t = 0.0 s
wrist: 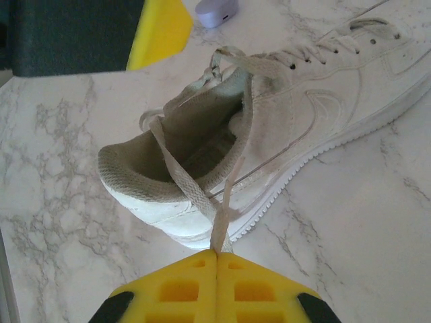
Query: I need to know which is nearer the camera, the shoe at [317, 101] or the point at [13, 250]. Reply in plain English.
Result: It looks like the shoe at [317, 101] is nearer.
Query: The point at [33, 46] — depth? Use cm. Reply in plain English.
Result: It's roughly 8 cm from the lens.
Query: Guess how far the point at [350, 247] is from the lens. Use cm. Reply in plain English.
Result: Estimated at 18 cm.
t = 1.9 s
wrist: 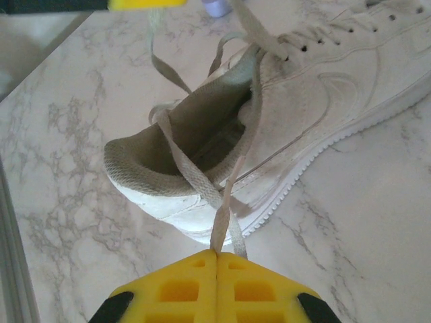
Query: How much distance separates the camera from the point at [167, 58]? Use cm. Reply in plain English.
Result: The depth is 36 cm.
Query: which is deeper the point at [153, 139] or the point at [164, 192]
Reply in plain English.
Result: The point at [153, 139] is more distant.
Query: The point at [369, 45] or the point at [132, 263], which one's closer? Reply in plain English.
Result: The point at [369, 45].
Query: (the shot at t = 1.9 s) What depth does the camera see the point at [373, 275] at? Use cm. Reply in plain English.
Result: About 16 cm.
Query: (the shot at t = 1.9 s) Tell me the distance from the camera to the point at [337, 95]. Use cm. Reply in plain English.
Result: I'd say 15 cm.
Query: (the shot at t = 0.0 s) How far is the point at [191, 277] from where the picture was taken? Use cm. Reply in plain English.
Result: Depth: 7 cm.
